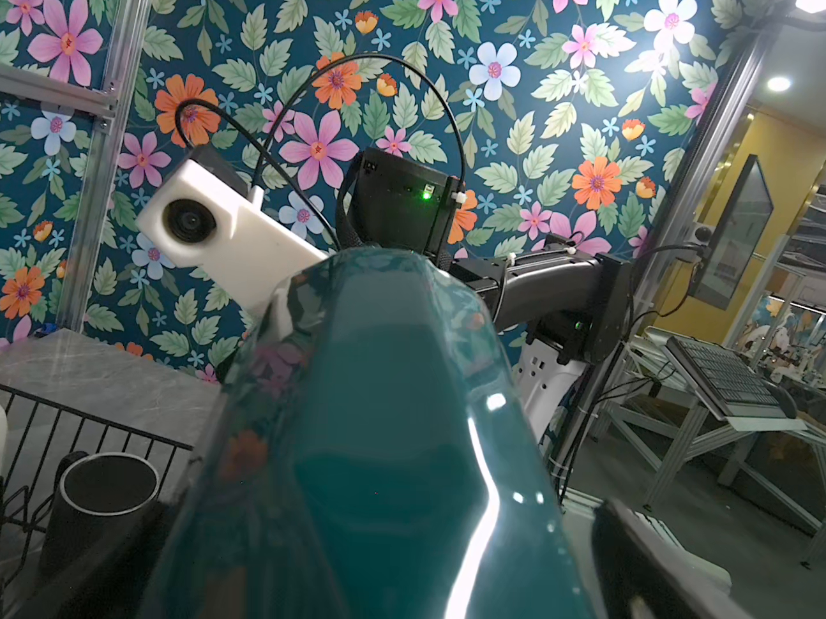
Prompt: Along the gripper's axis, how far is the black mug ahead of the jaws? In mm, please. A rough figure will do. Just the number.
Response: 212

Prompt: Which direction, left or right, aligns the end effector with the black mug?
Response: left

